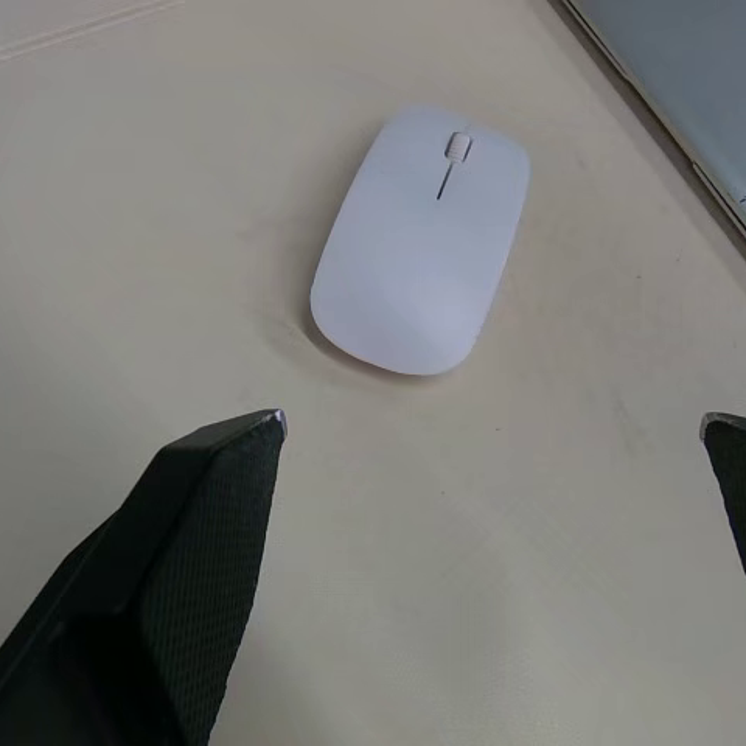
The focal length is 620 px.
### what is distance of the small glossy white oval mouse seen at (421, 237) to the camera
about 7.3 inches

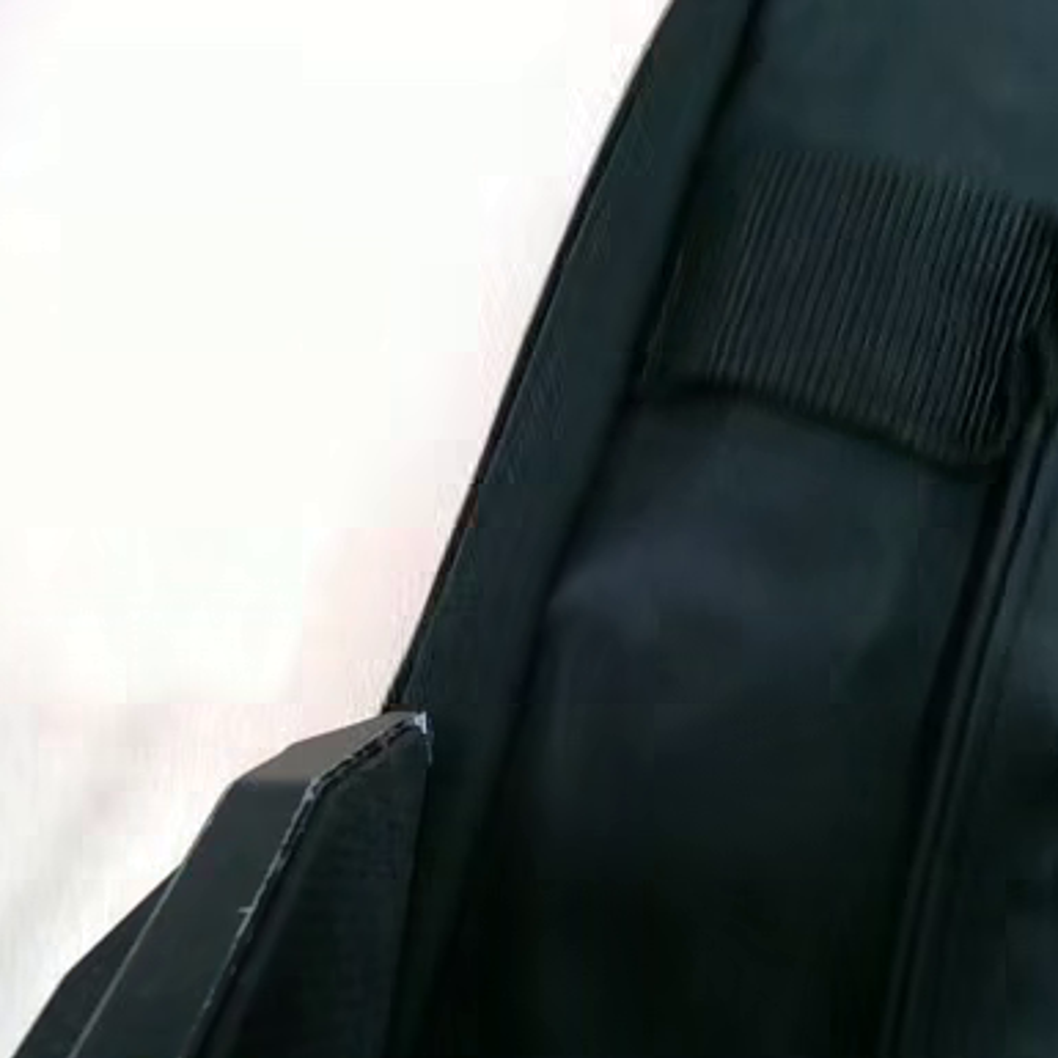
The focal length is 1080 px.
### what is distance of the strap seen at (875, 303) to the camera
about 4.5 inches

